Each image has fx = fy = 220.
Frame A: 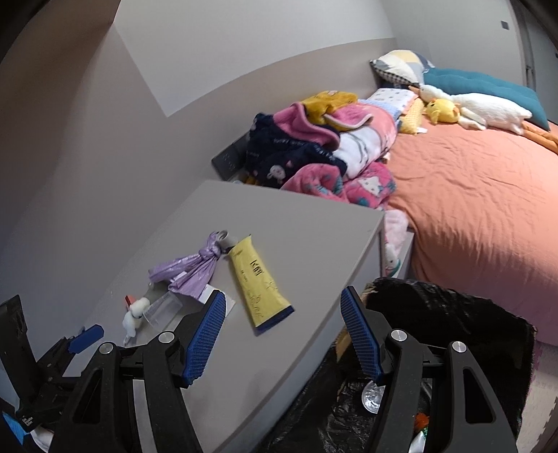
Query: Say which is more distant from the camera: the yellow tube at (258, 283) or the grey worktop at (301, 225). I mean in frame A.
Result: The grey worktop, I'd say.
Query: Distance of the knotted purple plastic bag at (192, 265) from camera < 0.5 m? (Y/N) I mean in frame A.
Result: Y
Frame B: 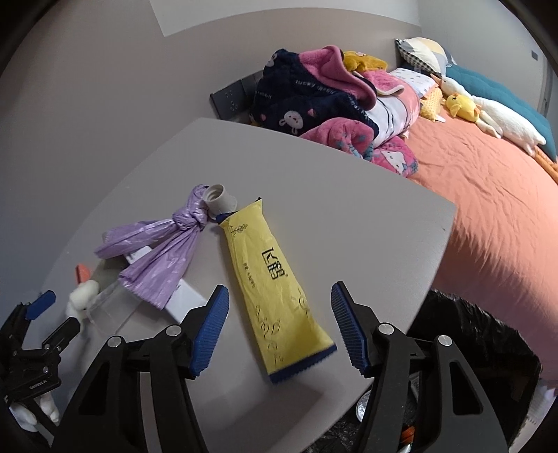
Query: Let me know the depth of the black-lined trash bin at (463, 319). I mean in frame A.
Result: Somewhere near 0.227 m.
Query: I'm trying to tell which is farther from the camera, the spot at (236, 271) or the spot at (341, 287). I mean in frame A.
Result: The farther one is the spot at (236, 271).
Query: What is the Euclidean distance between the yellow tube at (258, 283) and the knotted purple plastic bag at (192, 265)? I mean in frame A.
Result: About 0.129 m apart.
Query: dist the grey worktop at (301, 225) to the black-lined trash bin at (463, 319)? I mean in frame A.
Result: 0.305 m or so.
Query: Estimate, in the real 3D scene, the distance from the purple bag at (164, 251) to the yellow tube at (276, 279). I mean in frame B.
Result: About 0.101 m, straight-line.
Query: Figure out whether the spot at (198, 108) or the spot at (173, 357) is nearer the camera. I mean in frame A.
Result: Going with the spot at (173, 357).
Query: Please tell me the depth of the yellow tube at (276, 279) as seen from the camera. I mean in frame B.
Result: The yellow tube at (276, 279) sits about 0.147 m away.
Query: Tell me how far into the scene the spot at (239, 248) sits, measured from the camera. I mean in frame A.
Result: 0.321 m.
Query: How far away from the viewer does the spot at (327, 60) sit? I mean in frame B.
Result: I'd estimate 0.317 m.
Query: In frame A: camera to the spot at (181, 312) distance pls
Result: About 0.302 m.
